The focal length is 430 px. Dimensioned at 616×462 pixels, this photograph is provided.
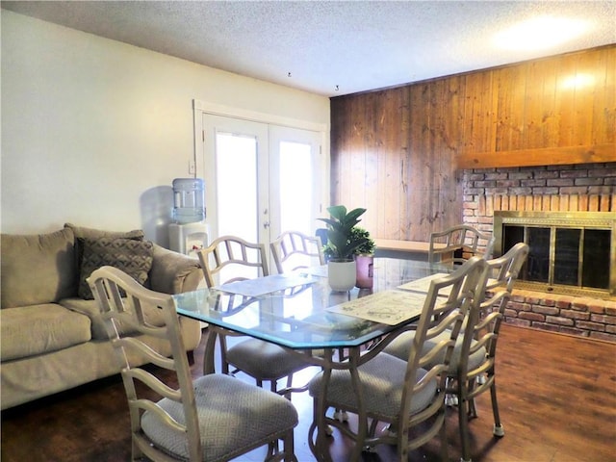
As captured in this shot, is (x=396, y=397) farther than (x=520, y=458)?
No

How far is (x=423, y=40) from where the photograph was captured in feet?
10.8

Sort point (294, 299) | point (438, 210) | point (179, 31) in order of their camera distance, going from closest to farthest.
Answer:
point (294, 299) < point (179, 31) < point (438, 210)

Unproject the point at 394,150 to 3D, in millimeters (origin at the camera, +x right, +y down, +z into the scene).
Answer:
(947, -884, 4770)

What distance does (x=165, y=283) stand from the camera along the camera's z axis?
9.86ft

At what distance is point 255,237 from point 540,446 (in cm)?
302

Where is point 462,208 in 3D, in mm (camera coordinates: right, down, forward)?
(1540, -225, 4324)

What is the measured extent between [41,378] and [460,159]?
372cm

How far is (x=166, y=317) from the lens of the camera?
1.11 m

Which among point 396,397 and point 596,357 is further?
point 596,357

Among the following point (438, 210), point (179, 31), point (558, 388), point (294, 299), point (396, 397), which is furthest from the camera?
point (438, 210)

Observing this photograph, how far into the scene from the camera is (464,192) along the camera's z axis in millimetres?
4273

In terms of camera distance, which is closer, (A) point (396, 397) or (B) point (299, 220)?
(A) point (396, 397)

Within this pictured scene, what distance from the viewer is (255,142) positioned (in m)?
4.33

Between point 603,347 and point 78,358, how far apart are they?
3630 mm

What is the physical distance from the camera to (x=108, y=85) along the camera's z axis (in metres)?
3.26

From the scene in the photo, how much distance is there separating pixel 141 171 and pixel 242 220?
1101 mm

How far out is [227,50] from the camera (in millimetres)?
3459

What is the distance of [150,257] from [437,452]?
2.17m

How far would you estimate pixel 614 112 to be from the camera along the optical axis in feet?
11.4

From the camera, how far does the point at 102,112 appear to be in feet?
10.6

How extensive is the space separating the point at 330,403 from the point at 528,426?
46.6 inches

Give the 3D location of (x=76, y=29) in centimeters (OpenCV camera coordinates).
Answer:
(-163, -142, 305)
